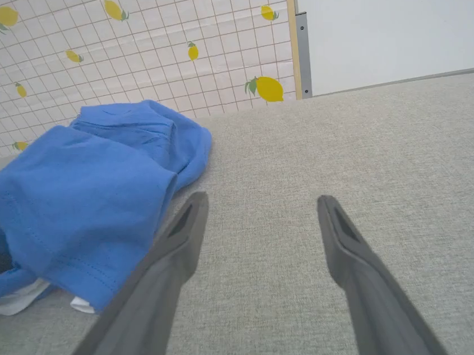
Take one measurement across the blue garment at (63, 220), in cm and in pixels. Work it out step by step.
True size ~ 17.7 cm
Edges: (15, 291), (145, 101)
Size in the image = sqrt((145 - 15)**2 + (291 - 101)**2) = 230 px
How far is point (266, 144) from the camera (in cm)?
29.6
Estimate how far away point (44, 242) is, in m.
0.166
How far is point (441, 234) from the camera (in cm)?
17.7
